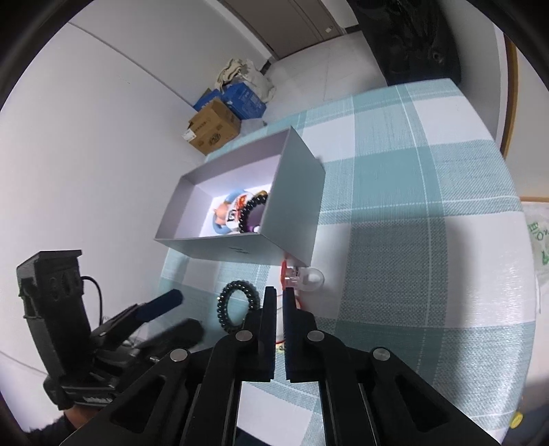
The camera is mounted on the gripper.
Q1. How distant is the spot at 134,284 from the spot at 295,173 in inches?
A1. 42.2 in

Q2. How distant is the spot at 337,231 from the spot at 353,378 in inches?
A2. 4.9 in

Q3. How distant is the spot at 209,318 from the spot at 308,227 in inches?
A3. 5.7 in

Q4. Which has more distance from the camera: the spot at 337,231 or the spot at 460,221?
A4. the spot at 337,231

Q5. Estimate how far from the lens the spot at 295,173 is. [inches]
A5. 6.0 in

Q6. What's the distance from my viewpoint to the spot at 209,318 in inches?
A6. 8.2 in

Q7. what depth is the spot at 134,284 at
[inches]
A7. 34.3 in

